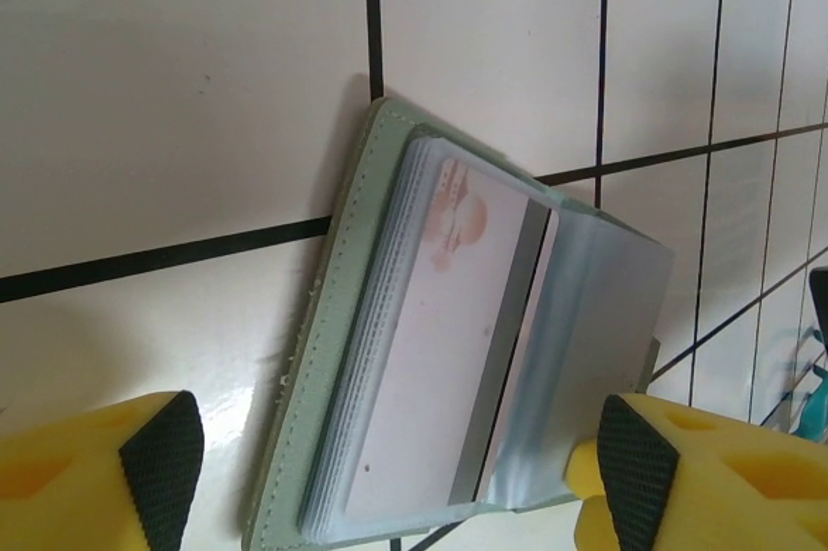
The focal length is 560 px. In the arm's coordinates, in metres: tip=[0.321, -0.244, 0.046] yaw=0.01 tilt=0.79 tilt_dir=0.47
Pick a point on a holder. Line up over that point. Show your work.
Holder: at (354, 257)
Where the gripper would land: (294, 361)
Offset right in the image ≈ 0.015 m
Offset up in the image ≈ 0.021 m
Image right, in the arm's axes = (cos(yaw), sin(yaw)) = (cos(0.01), sin(0.01)) = (1.000, 0.010)
Image up, in the arm's axes = (-sin(yaw), cos(yaw)) = (-0.010, 1.000)
Move = offset right · image right + offset up · image up = 0.015 · (1.000, 0.010) + 0.021 · (-0.010, 1.000) = (0.015, 0.021) m
Goal = tip + move = (0.321, -0.244) + (0.015, 0.021) = (0.336, -0.223) m
Length of the move = √(0.015² + 0.021²) = 0.026 m
Lined up before the move (within 0.02 m)? 0.026 ≥ 0.02, so no
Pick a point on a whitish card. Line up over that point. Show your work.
Whitish card: at (437, 341)
Where the gripper would land: (294, 361)
Offset right in the image ≈ 0.038 m
Offset up in the image ≈ -0.003 m
Image right, in the arm's axes = (cos(yaw), sin(yaw)) = (cos(0.01), sin(0.01)) = (1.000, 0.010)
Image up, in the arm's axes = (-sin(yaw), cos(yaw)) = (-0.010, 1.000)
Move = offset right · image right + offset up · image up = 0.038 · (1.000, 0.010) + (-0.003) · (-0.010, 1.000) = (0.038, -0.003) m
Goal = tip + move = (0.321, -0.244) + (0.038, -0.003) = (0.359, -0.247) m
Length of the move = √(0.038² + (-0.003)²) = 0.038 m
Lined up before the move (within 0.02 m)? 0.038 ≥ 0.02, so no
